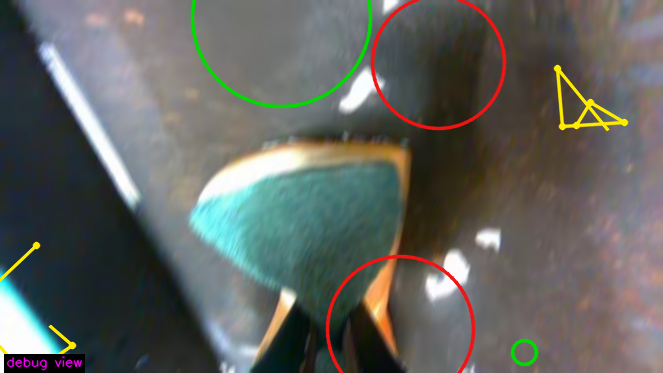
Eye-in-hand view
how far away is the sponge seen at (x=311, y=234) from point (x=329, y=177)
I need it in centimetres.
1.3 cm
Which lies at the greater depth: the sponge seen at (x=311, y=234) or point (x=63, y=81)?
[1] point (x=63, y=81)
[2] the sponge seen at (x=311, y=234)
[1]
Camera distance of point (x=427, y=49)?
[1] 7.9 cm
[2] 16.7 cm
[1]
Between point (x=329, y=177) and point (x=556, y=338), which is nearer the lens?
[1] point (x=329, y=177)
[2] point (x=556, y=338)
[1]
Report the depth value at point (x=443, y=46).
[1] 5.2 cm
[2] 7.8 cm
[2]
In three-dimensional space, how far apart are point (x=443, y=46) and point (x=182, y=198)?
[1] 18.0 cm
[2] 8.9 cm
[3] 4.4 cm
[2]
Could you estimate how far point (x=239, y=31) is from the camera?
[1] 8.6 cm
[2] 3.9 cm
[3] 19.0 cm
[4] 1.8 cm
[1]
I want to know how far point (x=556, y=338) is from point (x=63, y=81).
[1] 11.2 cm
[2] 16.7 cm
[2]
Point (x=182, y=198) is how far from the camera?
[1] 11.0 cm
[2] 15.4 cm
[1]
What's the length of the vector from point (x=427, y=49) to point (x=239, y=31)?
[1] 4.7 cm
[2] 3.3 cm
[1]
